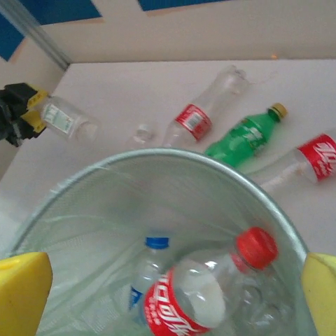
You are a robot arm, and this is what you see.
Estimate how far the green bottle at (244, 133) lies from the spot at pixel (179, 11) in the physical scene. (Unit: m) 0.319m
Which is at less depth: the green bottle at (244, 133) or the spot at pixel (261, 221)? The spot at pixel (261, 221)
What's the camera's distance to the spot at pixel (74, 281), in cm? 29.2cm
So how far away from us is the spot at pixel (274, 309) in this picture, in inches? 9.2in
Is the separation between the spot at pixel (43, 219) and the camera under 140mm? No
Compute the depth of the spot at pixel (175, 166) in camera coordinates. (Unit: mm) 244mm
